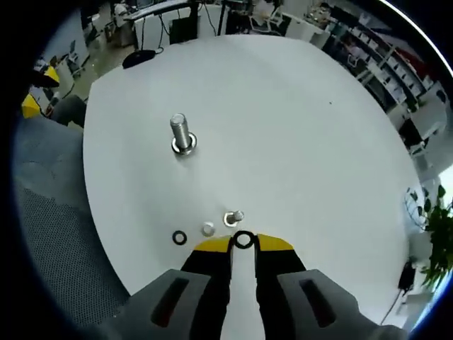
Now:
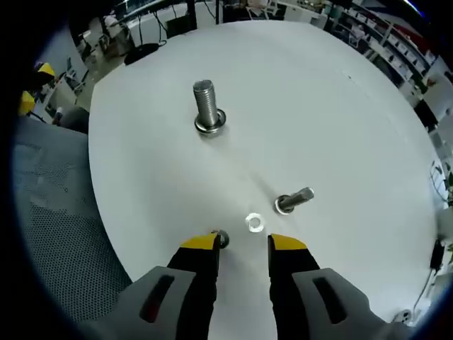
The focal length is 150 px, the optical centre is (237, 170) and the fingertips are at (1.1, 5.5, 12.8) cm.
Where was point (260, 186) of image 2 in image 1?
[216, 202]
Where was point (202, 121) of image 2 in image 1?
[177, 144]
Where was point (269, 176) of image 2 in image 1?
[223, 195]
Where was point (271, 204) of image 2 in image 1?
[221, 217]
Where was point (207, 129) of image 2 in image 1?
[181, 150]
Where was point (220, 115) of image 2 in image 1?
[192, 139]
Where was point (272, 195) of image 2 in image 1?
[223, 210]
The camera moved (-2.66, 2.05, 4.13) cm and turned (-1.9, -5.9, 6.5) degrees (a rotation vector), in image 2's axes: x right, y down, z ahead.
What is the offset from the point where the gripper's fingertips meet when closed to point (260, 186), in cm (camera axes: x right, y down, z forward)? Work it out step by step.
Match in image 1: (216, 202)
Lens distortion: small
Corrected for the turn = (216, 202) rotated by (1.9, 5.9, -6.5) degrees = (235, 198)
Shift in x = 235 - 260 = -25 px
Pixels from centre = 235 - 237 = -2 px
Depth = (focal length * move right - pixels from centre * move ahead) / shift = (150 * (-2.66) - (-2) * 4.13) / (-25) = (-399 - (-8.26)) / (-25) = -390.74 / (-25) = 15.6 cm
Right of the camera = (x - centre x) * depth / focal length = (260 - 237) * 15.6 / 150 = 2.4 cm
Down from the camera = (y - centre y) * depth / focal length = (186 - 170) * 15.6 / 150 = 1.7 cm
From the fingertips = (right, down, depth) - fingertips = (2.4, 1.7, 15.6) - (1.1, 5.5, 12.8) = (1.3, -3.8, 2.8) cm
If I closed now, would that point be between the fingertips? no
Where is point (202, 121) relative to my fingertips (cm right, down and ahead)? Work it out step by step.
Match in image 1: (177, 144)
Lens distortion: small
Corrected for the turn = (177, 144) rotated by (1.9, 5.9, -6.5) degrees = (191, 146)
Shift in y = 146 - 121 = 25 px
Pixels from centre = 146 - 170 = -24 px
Depth = (focal length * move down - pixels from centre * move ahead) / shift = (150 * 2.05 - (-24) * 4.13) / 25 = (307.5 - (-99.12)) / 25 = 406.62 / 25 = 16.3 cm
Right of the camera ~ -4.0 cm
Down from the camera ~ -5.6 cm
From the fingertips = (right, down, depth) - fingertips = (-4.0, -5.6, 16.3) - (1.1, 5.5, 12.8) = (-5.1, -11.1, 3.5) cm
If I closed now, would that point be between the fingertips? no
